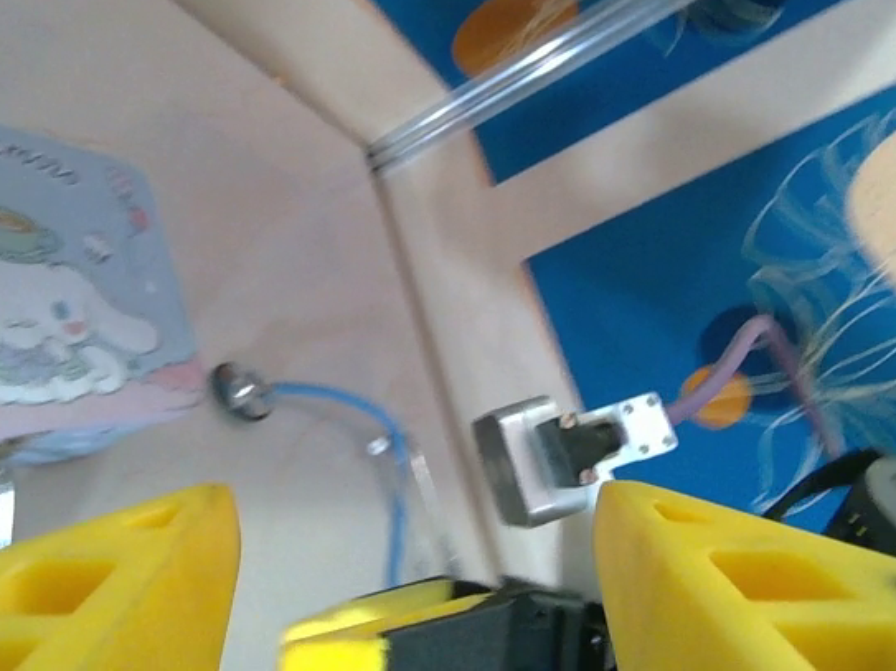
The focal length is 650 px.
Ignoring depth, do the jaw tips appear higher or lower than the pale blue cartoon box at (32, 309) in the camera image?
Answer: lower
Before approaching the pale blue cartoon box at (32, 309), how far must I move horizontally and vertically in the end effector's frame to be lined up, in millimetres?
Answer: left 141 mm / down 43 mm
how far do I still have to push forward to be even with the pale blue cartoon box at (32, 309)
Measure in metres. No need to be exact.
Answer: 0.14 m
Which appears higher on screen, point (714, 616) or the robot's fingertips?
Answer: the robot's fingertips
